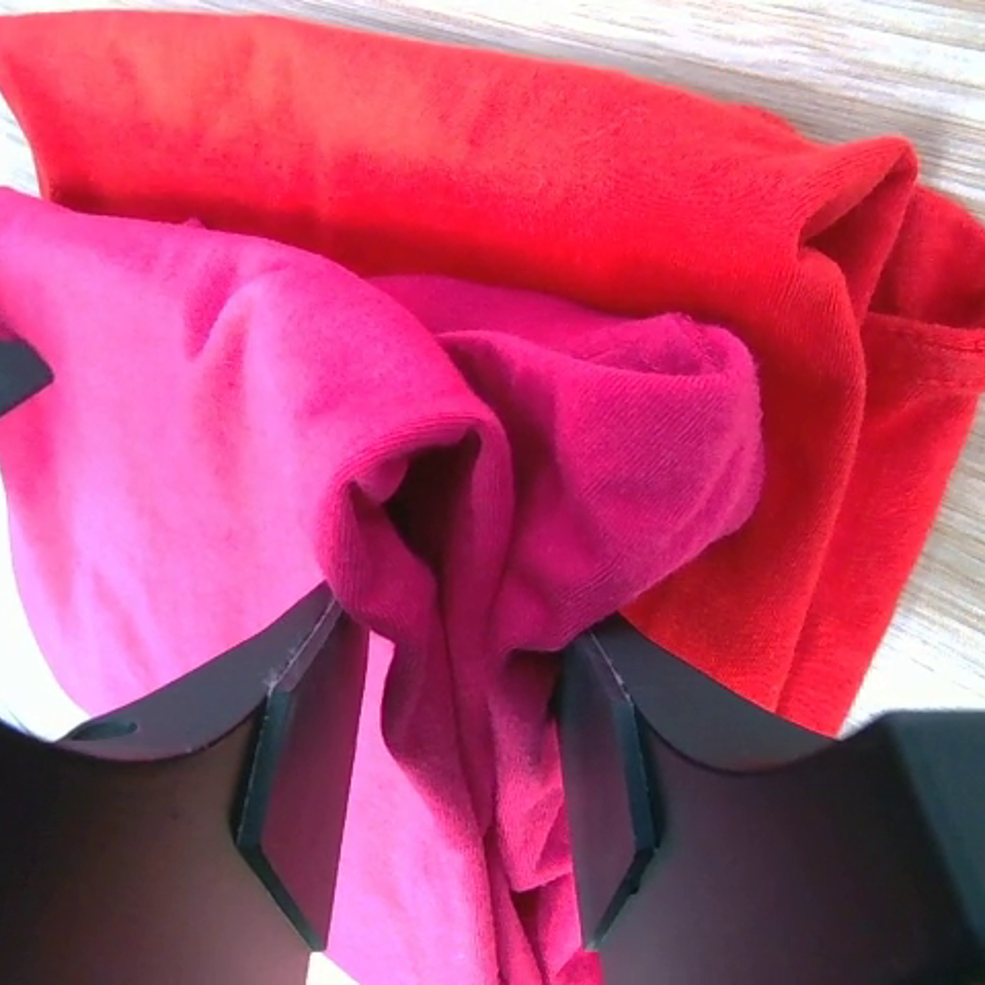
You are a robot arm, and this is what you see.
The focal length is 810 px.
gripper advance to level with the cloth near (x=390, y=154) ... 6.6 cm
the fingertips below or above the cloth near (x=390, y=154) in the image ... below
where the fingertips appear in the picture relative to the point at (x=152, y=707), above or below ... above
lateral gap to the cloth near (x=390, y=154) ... 1.3 cm left
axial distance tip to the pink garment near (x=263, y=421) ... 2.2 cm
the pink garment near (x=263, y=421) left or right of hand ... left
